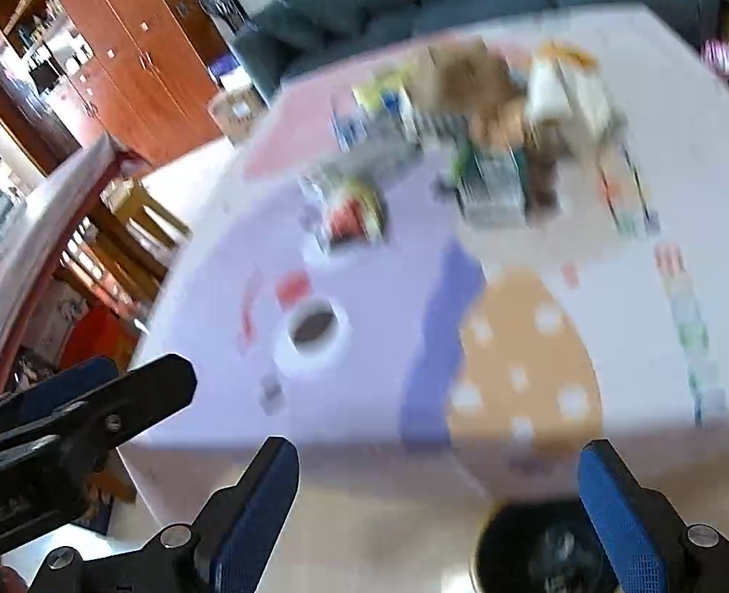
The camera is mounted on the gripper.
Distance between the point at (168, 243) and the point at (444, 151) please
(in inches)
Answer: 77.4 in
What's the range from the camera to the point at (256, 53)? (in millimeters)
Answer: 1748 mm
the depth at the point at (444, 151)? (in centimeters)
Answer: 42.6 cm
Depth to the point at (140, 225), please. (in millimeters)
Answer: 1897 mm
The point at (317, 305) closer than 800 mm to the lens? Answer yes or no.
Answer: yes
